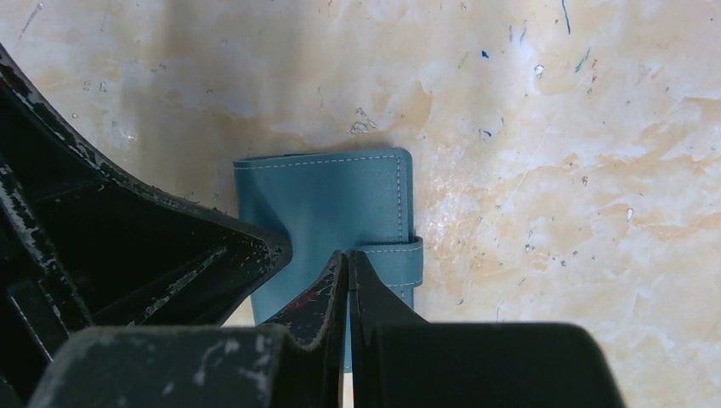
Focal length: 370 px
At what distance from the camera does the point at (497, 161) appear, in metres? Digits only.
0.173

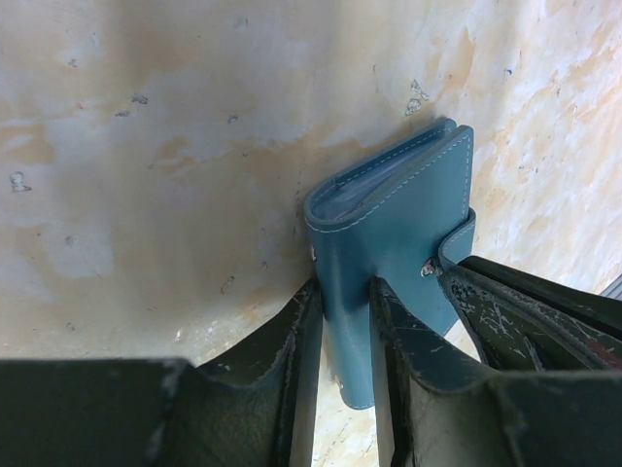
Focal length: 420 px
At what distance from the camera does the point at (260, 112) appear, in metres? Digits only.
0.111

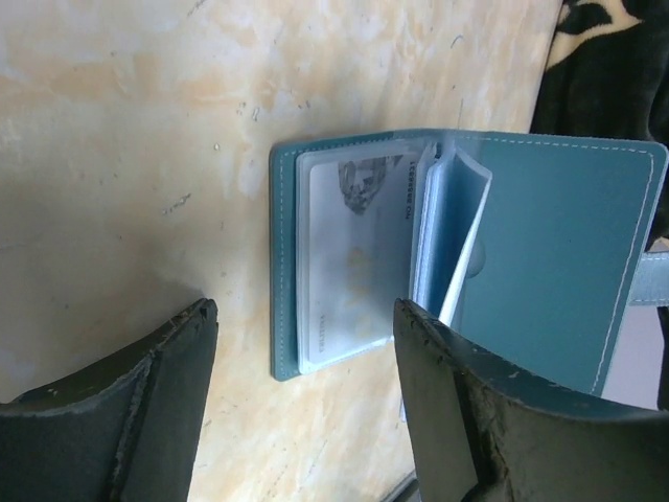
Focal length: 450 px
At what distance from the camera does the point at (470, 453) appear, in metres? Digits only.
0.082

